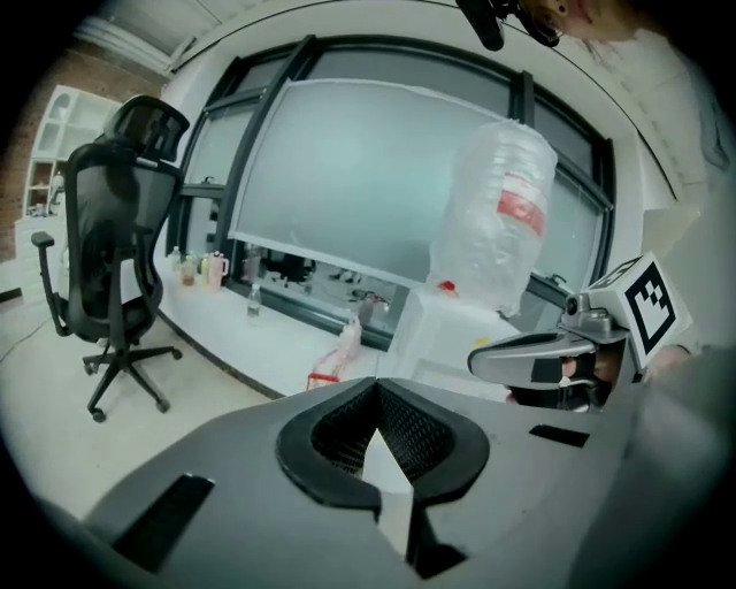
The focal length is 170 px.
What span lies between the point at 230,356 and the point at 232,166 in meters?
1.204

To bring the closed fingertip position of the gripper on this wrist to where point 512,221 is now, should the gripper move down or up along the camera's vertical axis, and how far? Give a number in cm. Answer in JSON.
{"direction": "up", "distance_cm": 19.8}

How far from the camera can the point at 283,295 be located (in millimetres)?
1128

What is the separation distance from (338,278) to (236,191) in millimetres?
943

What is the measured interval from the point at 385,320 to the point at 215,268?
3.742 ft

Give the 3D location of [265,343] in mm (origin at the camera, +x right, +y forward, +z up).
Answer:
(-509, 740, -247)

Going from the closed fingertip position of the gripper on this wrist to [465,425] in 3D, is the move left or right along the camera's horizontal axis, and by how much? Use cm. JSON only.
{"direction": "right", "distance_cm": 2.5}

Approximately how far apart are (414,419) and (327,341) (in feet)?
2.965

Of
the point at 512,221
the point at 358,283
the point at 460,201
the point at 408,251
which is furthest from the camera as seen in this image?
the point at 358,283

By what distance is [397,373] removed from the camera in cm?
35.4

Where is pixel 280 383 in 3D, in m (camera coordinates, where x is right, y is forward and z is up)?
(-0.465, 0.766, -0.467)

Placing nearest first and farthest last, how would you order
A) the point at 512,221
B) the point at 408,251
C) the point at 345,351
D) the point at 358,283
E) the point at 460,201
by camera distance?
the point at 512,221, the point at 460,201, the point at 345,351, the point at 408,251, the point at 358,283

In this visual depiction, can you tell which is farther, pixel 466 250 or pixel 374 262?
pixel 374 262

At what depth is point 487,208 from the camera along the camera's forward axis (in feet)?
0.991

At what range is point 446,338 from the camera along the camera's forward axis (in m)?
0.312

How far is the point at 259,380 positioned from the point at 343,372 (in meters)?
0.499

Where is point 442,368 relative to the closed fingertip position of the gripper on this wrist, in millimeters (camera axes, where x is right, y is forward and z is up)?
(142, 229, -111)

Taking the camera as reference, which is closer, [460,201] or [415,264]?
[460,201]

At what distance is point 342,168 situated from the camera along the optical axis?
84.9 centimetres

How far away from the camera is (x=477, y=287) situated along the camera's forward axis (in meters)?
0.352

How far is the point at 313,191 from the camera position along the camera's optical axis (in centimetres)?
89.8

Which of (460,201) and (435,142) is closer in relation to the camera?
(460,201)

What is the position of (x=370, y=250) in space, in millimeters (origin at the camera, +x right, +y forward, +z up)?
(-4, 929, 226)

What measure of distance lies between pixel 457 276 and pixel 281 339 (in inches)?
32.10

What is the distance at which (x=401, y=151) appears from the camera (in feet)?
2.586

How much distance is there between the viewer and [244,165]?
0.861m

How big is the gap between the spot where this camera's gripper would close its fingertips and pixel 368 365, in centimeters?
76.6
